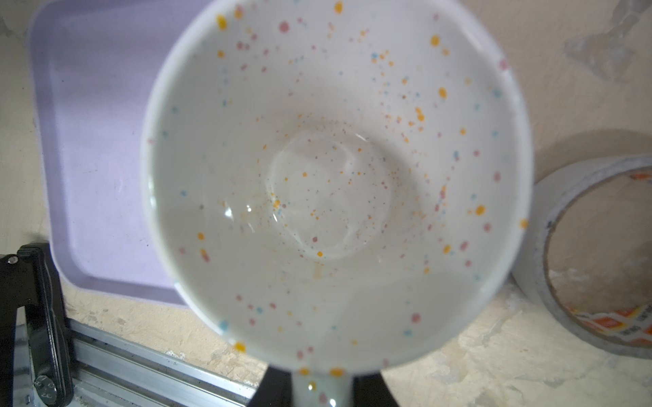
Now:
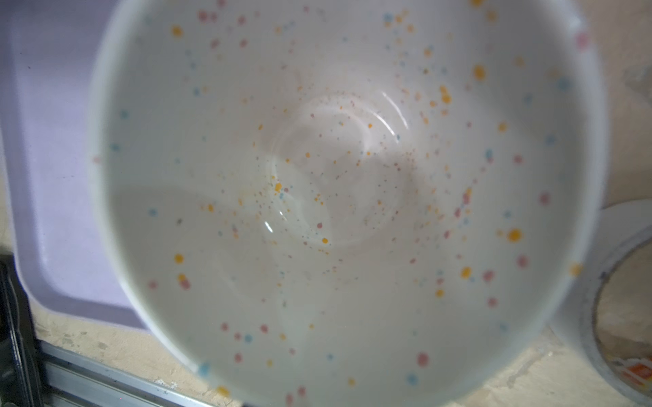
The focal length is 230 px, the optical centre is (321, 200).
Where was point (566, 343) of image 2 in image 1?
[530, 297]
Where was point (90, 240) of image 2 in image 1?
[111, 225]
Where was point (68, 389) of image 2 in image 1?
[93, 363]
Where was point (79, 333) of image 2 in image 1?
[101, 310]
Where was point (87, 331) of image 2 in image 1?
[109, 309]
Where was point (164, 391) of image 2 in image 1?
[174, 362]
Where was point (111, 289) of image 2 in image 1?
[129, 268]
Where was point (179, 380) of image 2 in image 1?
[187, 350]
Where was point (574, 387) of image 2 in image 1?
[546, 343]
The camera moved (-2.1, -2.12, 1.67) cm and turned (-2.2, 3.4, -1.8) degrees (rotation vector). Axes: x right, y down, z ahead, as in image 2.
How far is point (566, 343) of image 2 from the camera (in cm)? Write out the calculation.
Match in image 1: (530, 297)
Lens distortion: small, but non-square pixels can throw off triangulation
Depth by eye ≈ 12.1 cm
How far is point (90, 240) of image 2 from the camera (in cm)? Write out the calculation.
Match in image 1: (111, 225)
Lens distortion: small
Without the rotation = (111, 225) rotated by (2.2, -3.4, 1.8) degrees = (85, 210)
Parallax in y = 210 - 240 = -30 px
Pixels from centre = 210 - 200 = 10 px
Depth = (focal length × move down - pixels from centre × move ahead) / parallax = (230 × (-2.12) - 10 × 1.67) / (-30) = (-487.6 - 16.7) / (-30) = -504.3 / (-30) = 16.8 cm
